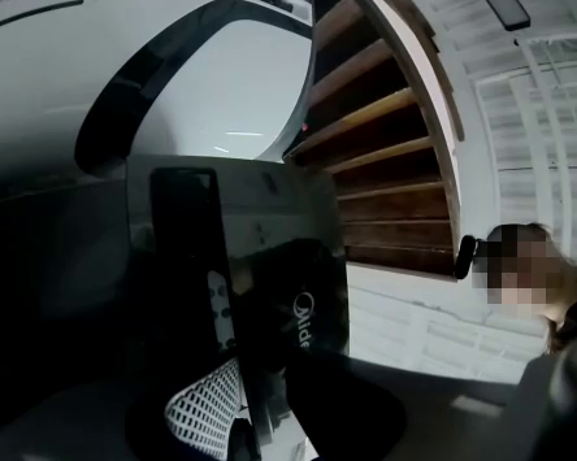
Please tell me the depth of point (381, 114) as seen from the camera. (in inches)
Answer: 44.1 inches.
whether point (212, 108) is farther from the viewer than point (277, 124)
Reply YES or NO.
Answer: NO.
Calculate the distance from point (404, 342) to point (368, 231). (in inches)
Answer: 48.2 inches.
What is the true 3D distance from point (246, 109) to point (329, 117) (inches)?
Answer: 46.1 inches.
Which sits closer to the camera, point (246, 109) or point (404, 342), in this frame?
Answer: Point (246, 109).
